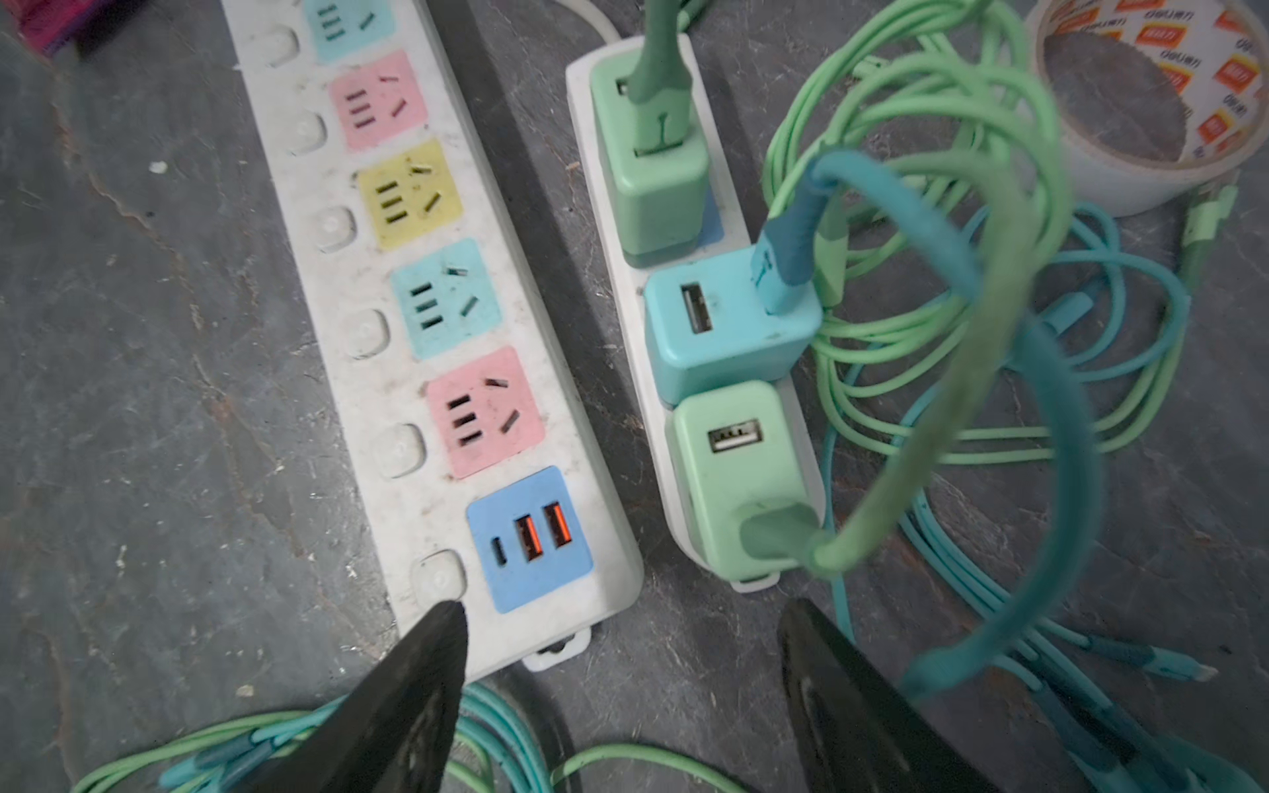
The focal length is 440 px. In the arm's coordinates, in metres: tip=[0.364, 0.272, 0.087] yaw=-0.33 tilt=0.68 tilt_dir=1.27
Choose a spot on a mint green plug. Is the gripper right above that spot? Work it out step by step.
Mint green plug: at (737, 472)
Going straight down, the gripper lands at: (630, 589)
Gap right in the image: about 0.025 m
Gap up in the image: about 0.033 m
Image right, in the arm's axes = (cos(yaw), sin(yaw)) = (cos(-0.33), sin(-0.33)) = (0.946, -0.324)
Image up, in the arm's axes = (-sin(yaw), cos(yaw)) = (0.324, 0.946)
Move = gap right * image right + gap up * image up = 0.025 * (0.946, -0.324) + 0.033 * (0.324, 0.946) = (0.034, 0.023) m
Goal = tip + move = (0.364, 0.272) + (0.034, 0.023) = (0.398, 0.295) m
Distance to move = sqrt(0.034^2 + 0.023^2) = 0.041 m
Lined up (within 0.02 m)? 0.041 >= 0.02, so no
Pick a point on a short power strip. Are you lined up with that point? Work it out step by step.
Short power strip: at (499, 530)
Going straight down, the gripper lands at: (630, 589)
Gap right in the image: about -0.043 m
Gap up in the image: about 0.016 m
Image right, in the arm's axes = (cos(yaw), sin(yaw)) = (cos(-0.33), sin(-0.33)) = (0.946, -0.324)
Image up, in the arm's axes = (-sin(yaw), cos(yaw)) = (0.324, 0.946)
Move = gap right * image right + gap up * image up = -0.043 * (0.946, -0.324) + 0.016 * (0.324, 0.946) = (-0.035, 0.029) m
Goal = tip + move = (0.364, 0.272) + (-0.035, 0.029) = (0.329, 0.301) m
Distance to move = sqrt((-0.035)^2 + 0.029^2) = 0.045 m
Lined up (within 0.02 m)? 0.045 >= 0.02, so no
